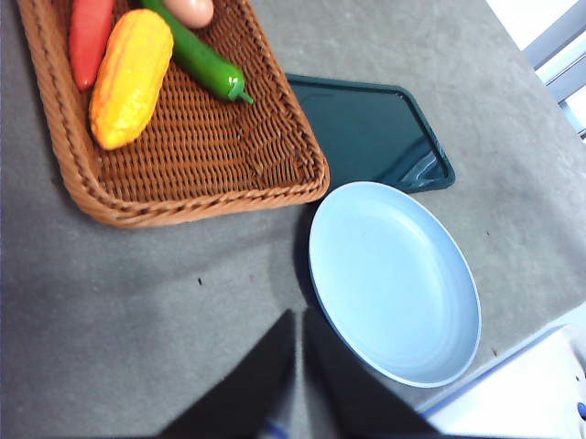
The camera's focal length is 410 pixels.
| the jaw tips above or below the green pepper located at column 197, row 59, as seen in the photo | below |
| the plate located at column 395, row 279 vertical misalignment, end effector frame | 0.132 m down |
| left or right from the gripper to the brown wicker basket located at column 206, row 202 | left |
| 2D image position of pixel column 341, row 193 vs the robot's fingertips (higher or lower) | higher |
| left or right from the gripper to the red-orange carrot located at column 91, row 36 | left |
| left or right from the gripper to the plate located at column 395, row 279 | right |
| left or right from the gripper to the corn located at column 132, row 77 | left |
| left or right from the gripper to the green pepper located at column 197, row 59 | left |
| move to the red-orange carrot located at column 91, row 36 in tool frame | 0.164 m to the left / 0.092 m up / 0.250 m forward |
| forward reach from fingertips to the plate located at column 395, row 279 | 0.267 m |
